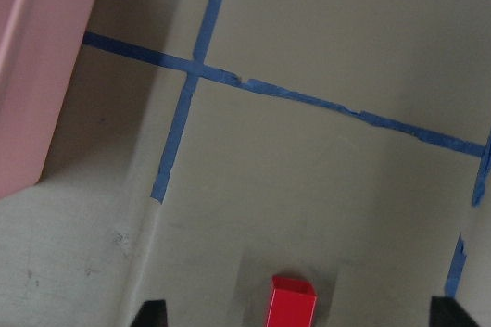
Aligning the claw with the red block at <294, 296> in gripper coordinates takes 8 millimeters right and 56 millimeters down.
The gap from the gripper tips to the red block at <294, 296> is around 142 millimeters.
